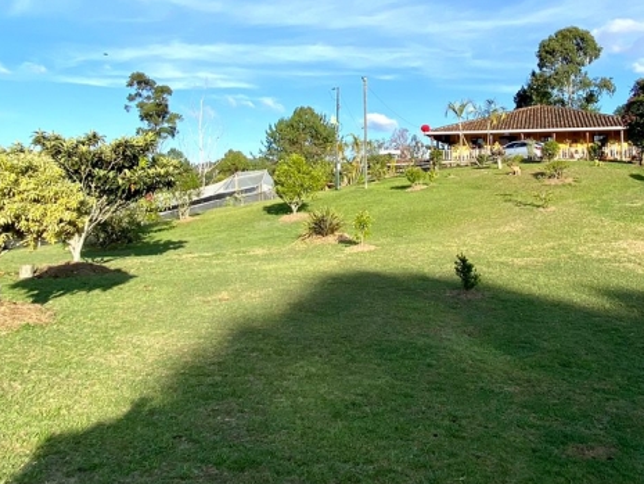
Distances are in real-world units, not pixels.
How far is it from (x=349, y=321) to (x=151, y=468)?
5273mm

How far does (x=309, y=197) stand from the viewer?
3222 centimetres

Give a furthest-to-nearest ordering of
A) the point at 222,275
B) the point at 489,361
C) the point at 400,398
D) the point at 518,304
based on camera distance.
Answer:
the point at 222,275 > the point at 518,304 > the point at 489,361 > the point at 400,398

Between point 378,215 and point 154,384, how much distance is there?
19.0 m

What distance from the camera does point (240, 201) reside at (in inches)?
1860

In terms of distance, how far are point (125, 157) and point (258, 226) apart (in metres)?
9.63

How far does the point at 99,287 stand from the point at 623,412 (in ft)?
38.1

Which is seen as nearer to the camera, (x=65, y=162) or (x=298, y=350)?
(x=298, y=350)

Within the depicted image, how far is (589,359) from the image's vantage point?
7.95m

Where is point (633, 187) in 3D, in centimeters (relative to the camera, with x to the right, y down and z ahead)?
(1488, -252, 2452)

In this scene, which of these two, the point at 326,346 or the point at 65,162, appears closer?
the point at 326,346

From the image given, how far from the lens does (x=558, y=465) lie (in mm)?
5200

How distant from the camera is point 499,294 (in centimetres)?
1205

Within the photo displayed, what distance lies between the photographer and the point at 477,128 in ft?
141

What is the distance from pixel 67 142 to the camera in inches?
669

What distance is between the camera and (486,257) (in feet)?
54.0

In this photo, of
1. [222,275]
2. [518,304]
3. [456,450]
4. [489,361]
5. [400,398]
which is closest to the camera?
[456,450]

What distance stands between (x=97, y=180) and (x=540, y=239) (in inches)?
558

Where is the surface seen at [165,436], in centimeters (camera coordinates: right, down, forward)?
(-139, 174, 599)

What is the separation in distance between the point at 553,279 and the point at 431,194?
52.5 feet

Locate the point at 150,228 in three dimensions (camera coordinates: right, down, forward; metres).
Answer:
(-8.58, -1.05, 31.01)

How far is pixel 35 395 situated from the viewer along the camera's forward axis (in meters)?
7.13

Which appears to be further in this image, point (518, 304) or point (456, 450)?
point (518, 304)
